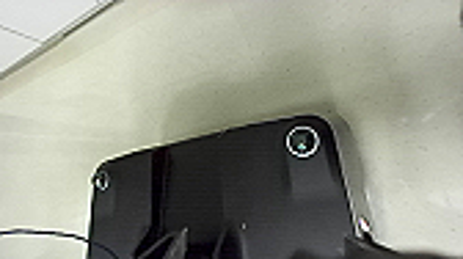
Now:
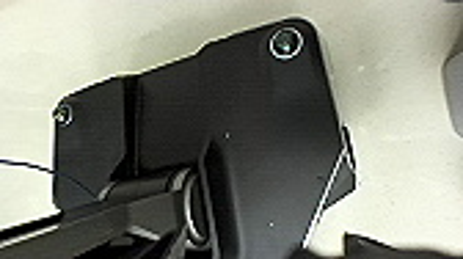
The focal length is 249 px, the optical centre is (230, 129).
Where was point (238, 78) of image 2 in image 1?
[256, 169]
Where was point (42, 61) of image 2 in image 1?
[90, 113]
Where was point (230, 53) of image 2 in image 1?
[249, 143]
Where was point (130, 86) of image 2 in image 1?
[158, 161]
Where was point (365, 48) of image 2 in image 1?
[394, 121]
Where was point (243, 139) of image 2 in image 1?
[259, 232]
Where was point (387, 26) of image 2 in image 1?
[418, 99]
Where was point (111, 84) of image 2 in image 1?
[143, 156]
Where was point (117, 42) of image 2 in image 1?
[153, 100]
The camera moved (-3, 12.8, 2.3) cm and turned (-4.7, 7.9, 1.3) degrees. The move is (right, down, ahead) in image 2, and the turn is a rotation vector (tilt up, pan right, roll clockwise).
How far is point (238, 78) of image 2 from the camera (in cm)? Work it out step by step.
Match in image 1: (256, 169)
Lens distortion: small
With the camera's turn undone = (256, 169) rotated by (4.7, -7.9, -1.3) degrees = (222, 148)
Shift in y = 148 - 78 = 70 px
Pixels from centre = 148 - 129 = 19 px
Depth = (focal length * move down - pixels from centre * move ahead) / shift = (249 * 12.8 - 19 * 2.3) / 70 = (3187.2 - 43.7) / 70 = 3143.5 / 70 = 44.9 cm
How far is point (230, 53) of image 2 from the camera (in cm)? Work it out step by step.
Match in image 1: (249, 143)
Lens distortion: small
With the camera's turn undone = (249, 143) rotated by (4.7, -7.9, -1.3) degrees = (215, 122)
Shift in y = 122 - 53 = 69 px
Pixels from centre = 122 - 129 = -7 px
Depth = (focal length * move down - pixels from centre * move ahead) / shift = (249 * 12.8 - (-7) * 2.3) / 69 = (3187.2 - (-16.1)) / 69 = 3203.3 / 69 = 46.4 cm
